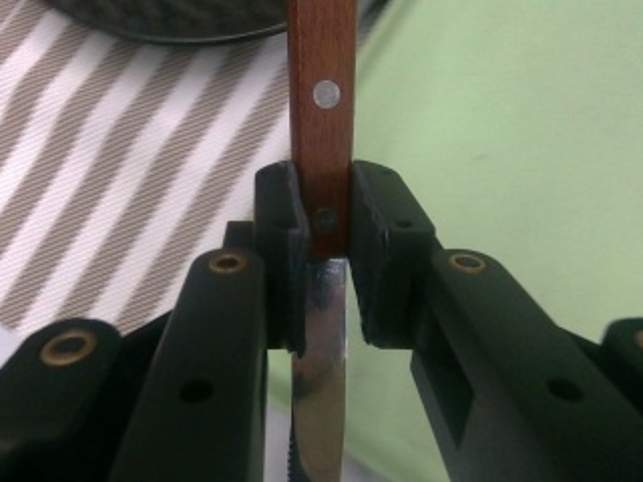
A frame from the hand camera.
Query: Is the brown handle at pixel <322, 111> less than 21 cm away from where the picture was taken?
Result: Yes.
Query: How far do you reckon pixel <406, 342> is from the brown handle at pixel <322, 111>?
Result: 5.2 cm.
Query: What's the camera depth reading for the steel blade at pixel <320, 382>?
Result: 11.0 cm.
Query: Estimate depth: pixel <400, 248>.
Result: 8.2 cm.
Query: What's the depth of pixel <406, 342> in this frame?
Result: 9.0 cm.
